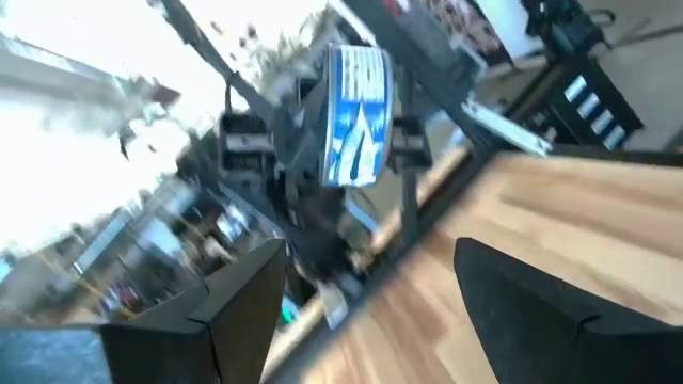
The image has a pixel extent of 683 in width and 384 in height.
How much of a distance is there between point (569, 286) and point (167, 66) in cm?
397.3

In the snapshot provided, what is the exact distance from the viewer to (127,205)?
3.755 metres

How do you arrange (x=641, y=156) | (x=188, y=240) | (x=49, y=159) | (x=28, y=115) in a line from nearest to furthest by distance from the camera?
1. (x=641, y=156)
2. (x=28, y=115)
3. (x=49, y=159)
4. (x=188, y=240)

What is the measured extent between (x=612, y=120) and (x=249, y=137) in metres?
0.688

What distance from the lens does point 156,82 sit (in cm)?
345.5

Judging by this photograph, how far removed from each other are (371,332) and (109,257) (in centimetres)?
420.5

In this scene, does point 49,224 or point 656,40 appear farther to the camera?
point 49,224

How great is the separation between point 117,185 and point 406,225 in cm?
395.3

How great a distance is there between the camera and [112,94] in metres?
3.371

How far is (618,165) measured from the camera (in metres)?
0.403

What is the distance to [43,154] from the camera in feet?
10.633

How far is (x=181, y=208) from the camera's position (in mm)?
3918

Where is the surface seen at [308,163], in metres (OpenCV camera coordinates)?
(-0.025, -0.022, 0.246)

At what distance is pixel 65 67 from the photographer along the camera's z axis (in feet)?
9.578

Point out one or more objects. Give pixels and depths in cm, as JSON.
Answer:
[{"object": "held tin", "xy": [354, 115], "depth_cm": 19.5}]

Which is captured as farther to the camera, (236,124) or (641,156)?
(641,156)

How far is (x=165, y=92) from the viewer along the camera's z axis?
3.508m

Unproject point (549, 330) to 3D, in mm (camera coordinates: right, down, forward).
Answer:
(39, 26, 66)
